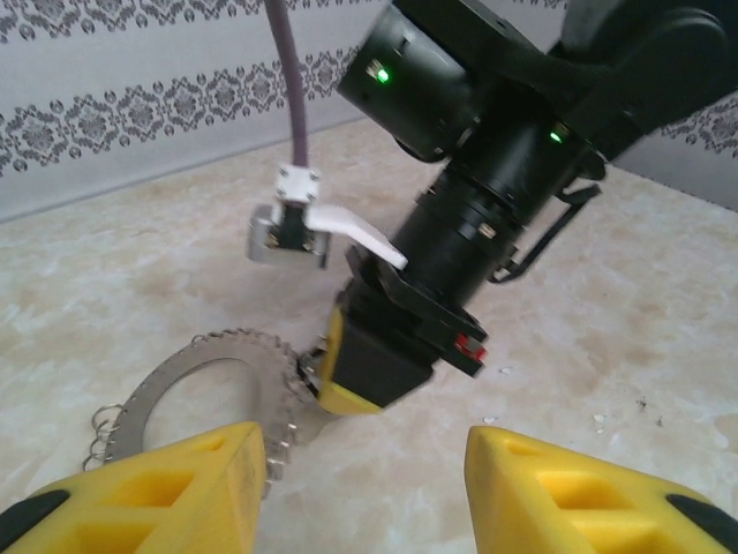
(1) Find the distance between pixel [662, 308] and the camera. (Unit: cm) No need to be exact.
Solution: 42 centimetres
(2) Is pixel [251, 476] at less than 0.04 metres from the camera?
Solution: no
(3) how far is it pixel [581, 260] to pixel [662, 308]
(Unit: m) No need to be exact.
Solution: 0.09 metres
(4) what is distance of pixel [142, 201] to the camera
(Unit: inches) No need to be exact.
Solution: 22 inches
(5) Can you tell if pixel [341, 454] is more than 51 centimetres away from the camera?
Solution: no
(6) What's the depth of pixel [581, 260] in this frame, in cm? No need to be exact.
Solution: 48 centimetres
